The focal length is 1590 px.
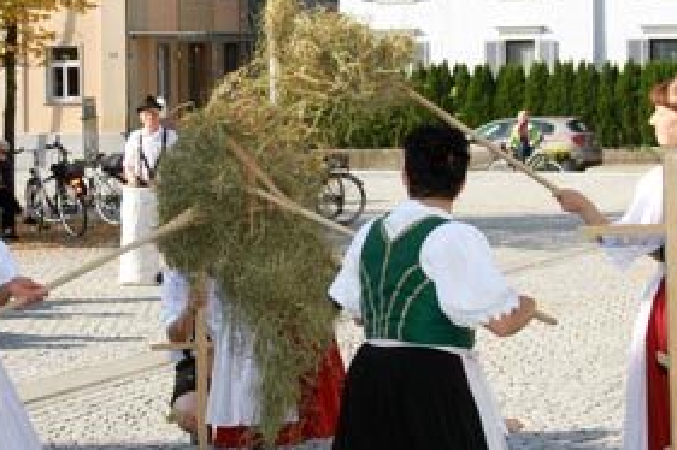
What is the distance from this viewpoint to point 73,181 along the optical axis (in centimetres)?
2131

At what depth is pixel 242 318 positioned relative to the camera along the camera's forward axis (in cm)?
686

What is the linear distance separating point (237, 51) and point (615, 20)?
11.1m

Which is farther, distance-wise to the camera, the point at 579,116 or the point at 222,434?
the point at 579,116

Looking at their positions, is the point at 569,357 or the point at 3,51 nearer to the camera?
the point at 569,357

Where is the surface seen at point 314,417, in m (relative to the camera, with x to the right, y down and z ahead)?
(-0.12, 0.95, 7.93)

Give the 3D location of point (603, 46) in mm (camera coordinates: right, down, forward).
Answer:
(7311, -4939, 44565)

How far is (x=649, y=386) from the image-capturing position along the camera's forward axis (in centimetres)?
658

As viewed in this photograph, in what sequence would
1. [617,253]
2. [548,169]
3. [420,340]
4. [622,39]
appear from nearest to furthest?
[420,340]
[617,253]
[548,169]
[622,39]

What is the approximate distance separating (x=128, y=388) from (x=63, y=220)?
34.6ft

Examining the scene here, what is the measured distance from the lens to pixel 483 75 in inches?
1673

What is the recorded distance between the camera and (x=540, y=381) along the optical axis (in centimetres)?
1101

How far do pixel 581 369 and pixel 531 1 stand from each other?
34.6 meters

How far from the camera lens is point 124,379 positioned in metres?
11.2

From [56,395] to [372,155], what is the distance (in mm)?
29950

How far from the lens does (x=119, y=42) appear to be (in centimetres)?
4047

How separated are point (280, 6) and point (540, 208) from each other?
19.0m

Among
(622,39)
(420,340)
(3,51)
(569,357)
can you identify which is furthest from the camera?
(622,39)

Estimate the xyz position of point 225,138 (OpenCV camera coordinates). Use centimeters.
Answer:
(-47, -36, 654)

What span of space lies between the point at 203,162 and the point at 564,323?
7579 millimetres

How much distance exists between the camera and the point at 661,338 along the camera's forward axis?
653cm

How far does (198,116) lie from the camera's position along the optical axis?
6.70 meters

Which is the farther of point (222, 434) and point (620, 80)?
point (620, 80)
